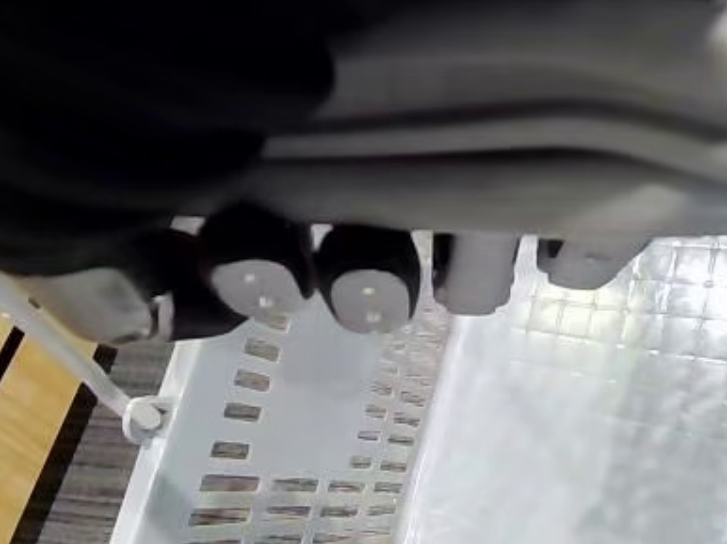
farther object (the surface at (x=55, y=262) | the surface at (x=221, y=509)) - the surface at (x=221, y=509)
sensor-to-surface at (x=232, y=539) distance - 21.5 centimeters
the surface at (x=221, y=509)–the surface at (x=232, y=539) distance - 1.6 centimeters
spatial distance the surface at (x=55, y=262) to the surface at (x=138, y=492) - 13.8 centimeters
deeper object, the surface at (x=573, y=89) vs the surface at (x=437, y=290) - the surface at (x=437, y=290)
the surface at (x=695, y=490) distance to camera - 27.4 centimeters
